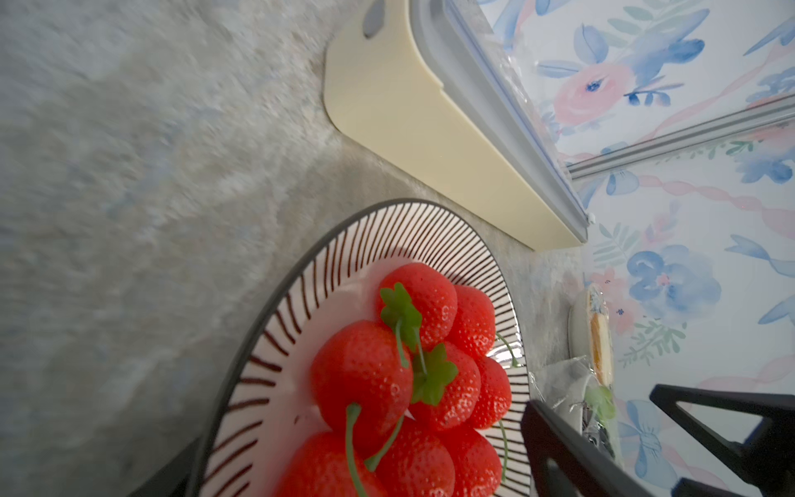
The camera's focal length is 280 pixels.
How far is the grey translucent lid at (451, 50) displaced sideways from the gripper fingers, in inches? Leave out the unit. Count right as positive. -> 1
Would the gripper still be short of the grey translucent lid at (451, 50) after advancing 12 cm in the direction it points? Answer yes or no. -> No.
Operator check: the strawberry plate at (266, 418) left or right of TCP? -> left
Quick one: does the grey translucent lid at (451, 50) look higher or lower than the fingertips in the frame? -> Higher.
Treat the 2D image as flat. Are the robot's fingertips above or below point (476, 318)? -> Below.
